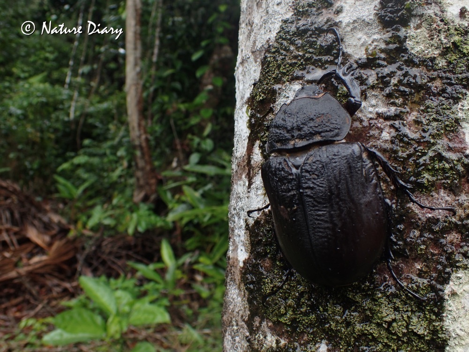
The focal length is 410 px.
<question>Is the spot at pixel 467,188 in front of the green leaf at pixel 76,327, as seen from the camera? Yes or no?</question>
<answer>Yes.</answer>
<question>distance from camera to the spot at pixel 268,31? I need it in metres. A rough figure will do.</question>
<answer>0.51 m or so.</answer>
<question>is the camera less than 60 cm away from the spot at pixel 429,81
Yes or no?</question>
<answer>Yes.</answer>
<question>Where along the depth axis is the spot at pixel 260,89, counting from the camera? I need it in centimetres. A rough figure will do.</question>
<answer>Roughly 51 cm.</answer>
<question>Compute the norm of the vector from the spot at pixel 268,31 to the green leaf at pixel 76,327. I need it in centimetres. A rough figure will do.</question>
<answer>~83 cm</answer>
